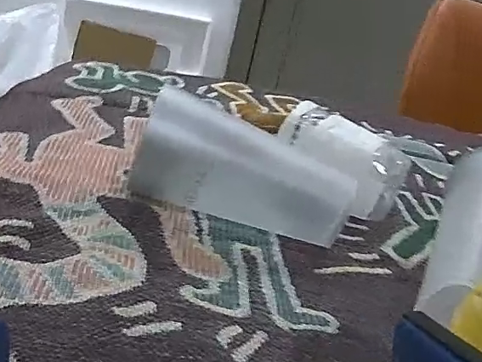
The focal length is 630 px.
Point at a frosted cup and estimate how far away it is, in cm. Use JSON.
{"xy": [202, 158], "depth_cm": 41.5}
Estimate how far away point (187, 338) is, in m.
0.332
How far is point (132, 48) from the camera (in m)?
1.869
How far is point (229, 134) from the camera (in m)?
0.424
